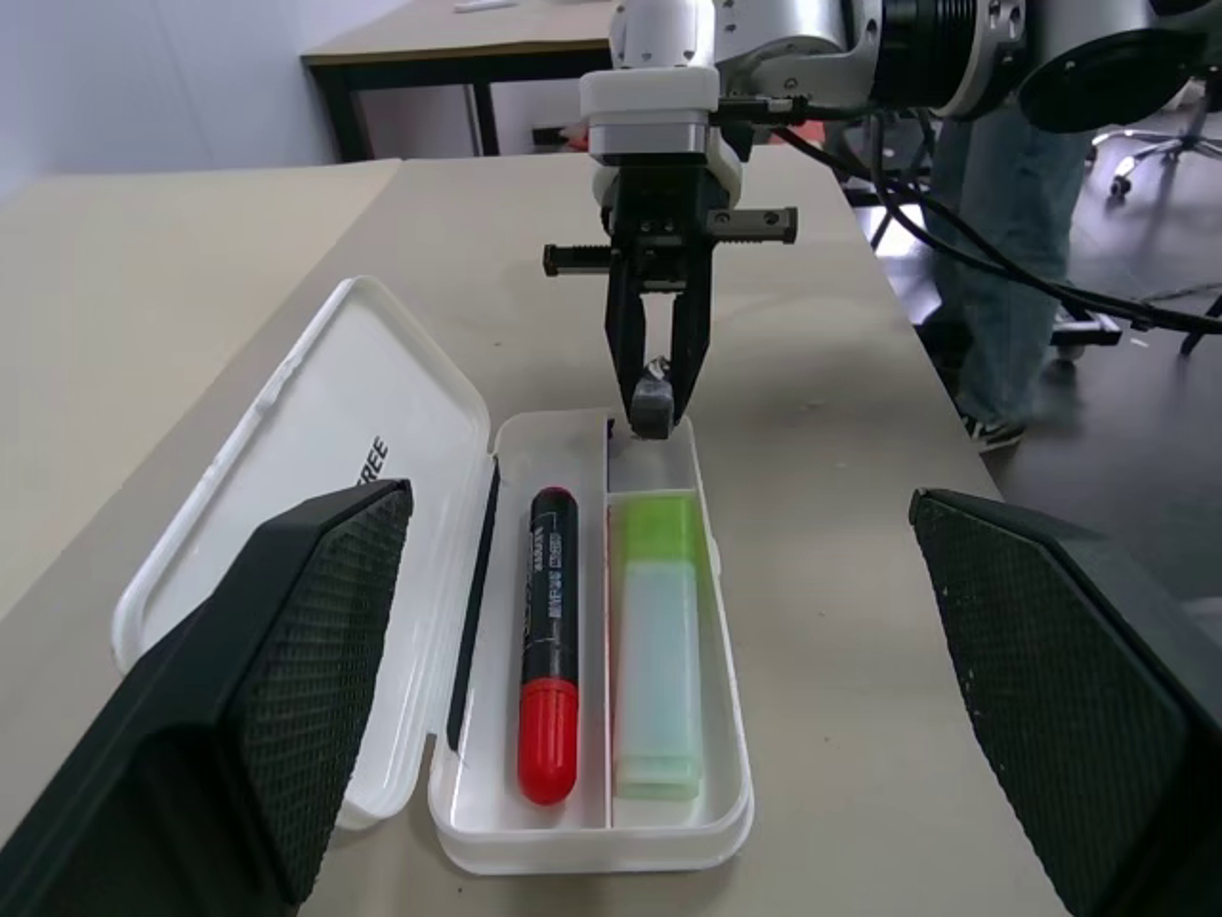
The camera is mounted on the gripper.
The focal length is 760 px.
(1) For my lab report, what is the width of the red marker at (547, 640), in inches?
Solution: Somewhere near 0.7 in.
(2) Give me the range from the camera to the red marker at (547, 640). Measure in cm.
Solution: Roughly 24.2 cm from the viewpoint.
